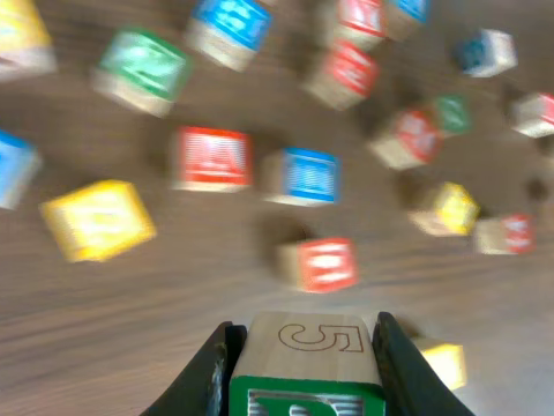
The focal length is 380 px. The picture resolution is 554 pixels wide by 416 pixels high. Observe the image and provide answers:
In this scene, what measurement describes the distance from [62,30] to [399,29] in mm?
244

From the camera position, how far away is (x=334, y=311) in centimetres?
26.6

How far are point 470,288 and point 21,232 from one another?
1.097 feet

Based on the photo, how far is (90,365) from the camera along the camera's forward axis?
20.2 centimetres

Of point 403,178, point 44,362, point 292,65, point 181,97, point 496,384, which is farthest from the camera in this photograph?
point 496,384

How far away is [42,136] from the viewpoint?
204mm

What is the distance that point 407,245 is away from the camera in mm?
299

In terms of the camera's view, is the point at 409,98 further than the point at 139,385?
Yes

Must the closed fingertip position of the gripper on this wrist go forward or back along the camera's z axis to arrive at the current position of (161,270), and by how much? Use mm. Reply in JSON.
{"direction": "forward", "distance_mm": 126}

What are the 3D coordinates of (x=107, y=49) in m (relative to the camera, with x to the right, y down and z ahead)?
(-0.098, -0.092, 0.222)

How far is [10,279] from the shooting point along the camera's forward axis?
7.55 inches

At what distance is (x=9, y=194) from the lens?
0.638 ft

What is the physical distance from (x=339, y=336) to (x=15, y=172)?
0.17 metres

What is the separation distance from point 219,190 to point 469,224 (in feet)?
0.76

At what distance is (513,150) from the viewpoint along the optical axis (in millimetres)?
370

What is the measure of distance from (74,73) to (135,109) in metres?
0.04

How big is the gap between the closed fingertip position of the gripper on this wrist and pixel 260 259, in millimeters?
152

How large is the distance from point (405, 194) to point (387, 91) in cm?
8.7

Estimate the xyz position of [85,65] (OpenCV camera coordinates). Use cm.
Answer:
(-10.7, -8.0, 21.6)

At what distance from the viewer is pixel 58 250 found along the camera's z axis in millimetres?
201

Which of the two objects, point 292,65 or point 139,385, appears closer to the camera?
point 139,385

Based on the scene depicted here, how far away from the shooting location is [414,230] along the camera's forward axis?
0.30 meters

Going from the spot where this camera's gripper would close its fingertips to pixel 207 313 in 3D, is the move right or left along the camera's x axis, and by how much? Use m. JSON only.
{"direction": "left", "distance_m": 0.046}

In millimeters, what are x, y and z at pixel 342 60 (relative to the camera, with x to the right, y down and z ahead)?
(45, -100, 252)

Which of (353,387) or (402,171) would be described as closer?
(353,387)

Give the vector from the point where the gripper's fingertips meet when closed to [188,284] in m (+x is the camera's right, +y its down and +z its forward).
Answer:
(-0.057, 0.012, 0.131)

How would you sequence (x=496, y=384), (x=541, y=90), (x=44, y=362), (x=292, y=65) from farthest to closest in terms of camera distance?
1. (x=541, y=90)
2. (x=496, y=384)
3. (x=292, y=65)
4. (x=44, y=362)
